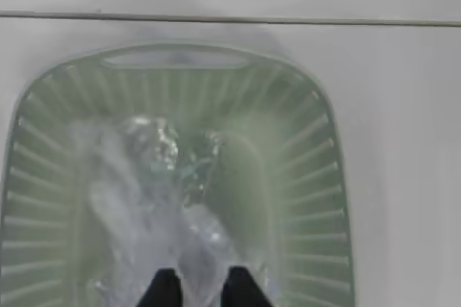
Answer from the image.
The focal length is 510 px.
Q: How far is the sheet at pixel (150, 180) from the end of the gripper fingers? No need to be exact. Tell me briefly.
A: It's 20 centimeters.
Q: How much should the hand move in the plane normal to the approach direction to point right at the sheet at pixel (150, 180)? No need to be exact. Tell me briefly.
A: Shift 3 centimeters left and 6 centimeters down.
